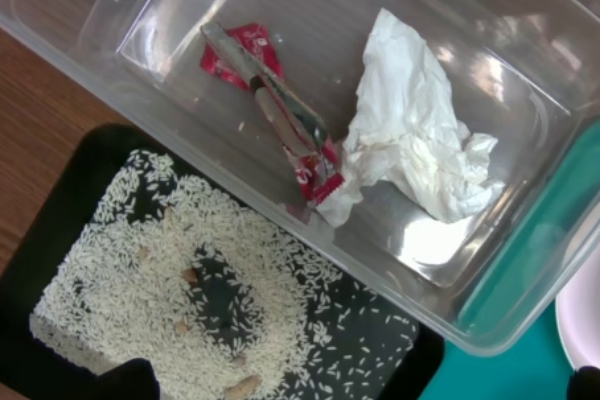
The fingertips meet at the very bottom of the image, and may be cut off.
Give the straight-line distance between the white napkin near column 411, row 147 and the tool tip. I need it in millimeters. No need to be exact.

192 millimetres

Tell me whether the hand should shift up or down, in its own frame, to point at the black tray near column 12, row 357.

down

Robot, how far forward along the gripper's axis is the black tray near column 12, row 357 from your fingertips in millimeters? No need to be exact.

168 millimetres

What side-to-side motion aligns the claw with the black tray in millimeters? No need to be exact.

left by 259 millimetres

